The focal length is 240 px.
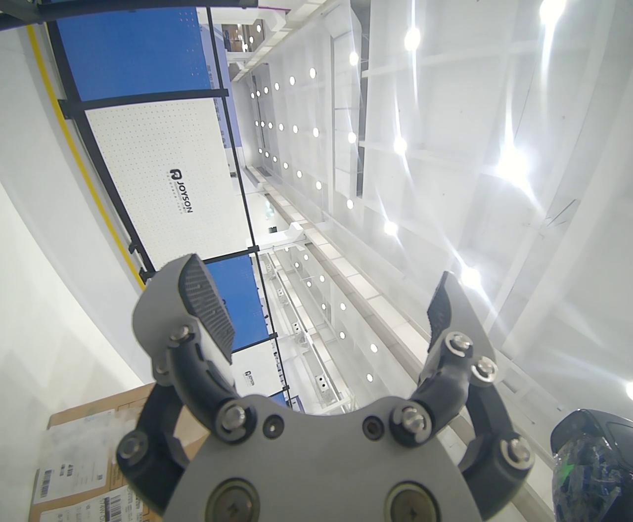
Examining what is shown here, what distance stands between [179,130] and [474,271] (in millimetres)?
4653

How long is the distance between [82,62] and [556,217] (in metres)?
5.126

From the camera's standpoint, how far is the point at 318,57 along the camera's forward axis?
5323mm

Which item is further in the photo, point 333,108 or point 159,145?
point 333,108

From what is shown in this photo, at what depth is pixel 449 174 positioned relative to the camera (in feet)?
13.007

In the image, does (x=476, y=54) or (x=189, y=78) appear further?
(x=476, y=54)

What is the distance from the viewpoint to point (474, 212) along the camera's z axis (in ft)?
12.570

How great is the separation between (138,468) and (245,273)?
2.752 m

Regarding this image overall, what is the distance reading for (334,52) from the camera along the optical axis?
4975mm

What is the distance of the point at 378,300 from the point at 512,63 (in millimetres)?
4769

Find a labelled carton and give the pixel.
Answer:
[90,446]

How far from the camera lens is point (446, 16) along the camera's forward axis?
3.061m

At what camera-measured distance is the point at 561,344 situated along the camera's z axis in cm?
320.0

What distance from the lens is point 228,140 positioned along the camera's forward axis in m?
1.984

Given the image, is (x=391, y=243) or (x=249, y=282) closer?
(x=249, y=282)

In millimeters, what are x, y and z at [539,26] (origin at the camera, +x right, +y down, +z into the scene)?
(2512, -2725, 2301)

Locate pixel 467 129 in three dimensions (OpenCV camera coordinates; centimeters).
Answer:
(219.4, -199.1, 347.9)

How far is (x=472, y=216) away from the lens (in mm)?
3891
